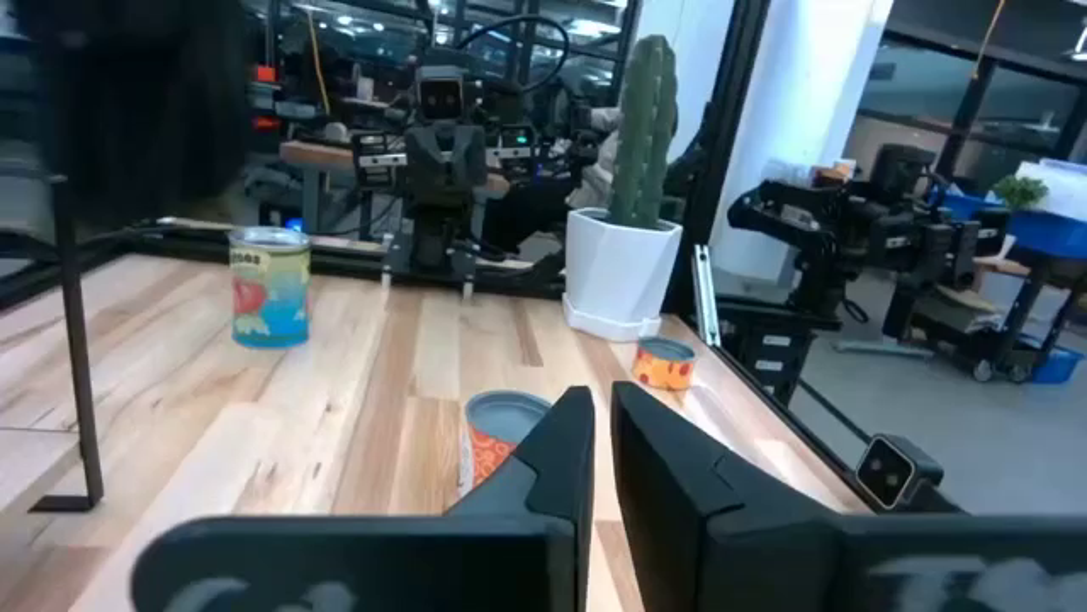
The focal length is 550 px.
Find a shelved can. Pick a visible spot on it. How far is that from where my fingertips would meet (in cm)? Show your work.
Where the fingertips would meet: at (599, 407), depth ≈ 11.0 cm
Shelved can: at (269, 249), depth ≈ 47.6 cm
Ahead = object depth - fingertip depth = 47.6 - 11.0 = 36.6 cm
Right of the fingertips ≈ -25.3 cm
Down from the fingertips ≈ -7.3 cm
Straight-line distance = sqrt(ahead^2 + right^2 + down^2) = sqrt(36.6^2 + (-25.3)^2 + (-7.3)^2) = 45.1 cm
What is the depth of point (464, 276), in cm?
72.9
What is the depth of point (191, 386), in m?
0.428
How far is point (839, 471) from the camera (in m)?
0.471
